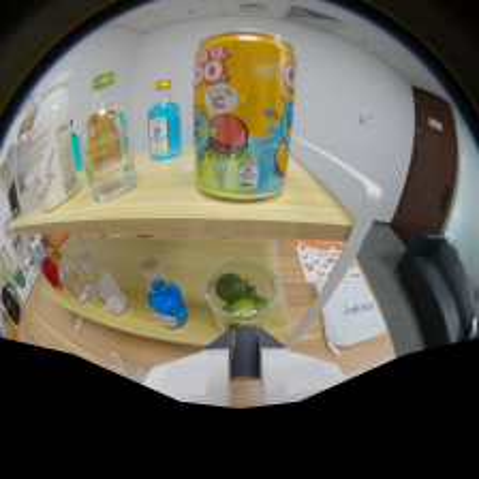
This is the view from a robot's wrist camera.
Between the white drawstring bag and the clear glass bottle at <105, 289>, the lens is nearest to the clear glass bottle.
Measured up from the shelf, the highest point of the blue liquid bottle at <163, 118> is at 3.2 inches.
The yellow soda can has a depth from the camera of 2.2 inches.
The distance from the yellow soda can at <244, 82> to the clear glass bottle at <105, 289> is 9.4 inches.
